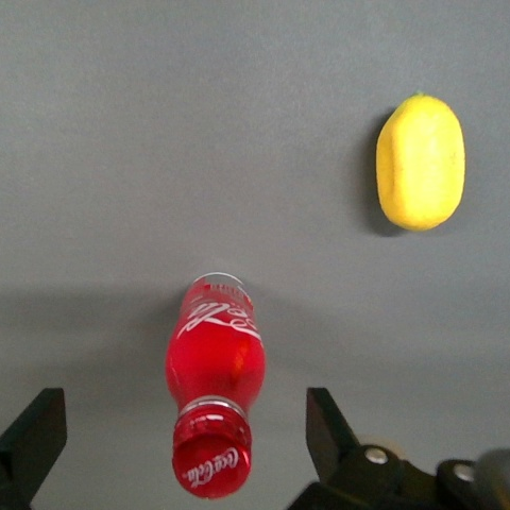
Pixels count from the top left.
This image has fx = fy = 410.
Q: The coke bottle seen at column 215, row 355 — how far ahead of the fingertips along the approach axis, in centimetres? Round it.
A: 2 cm.
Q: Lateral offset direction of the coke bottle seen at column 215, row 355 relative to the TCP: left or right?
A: Right.
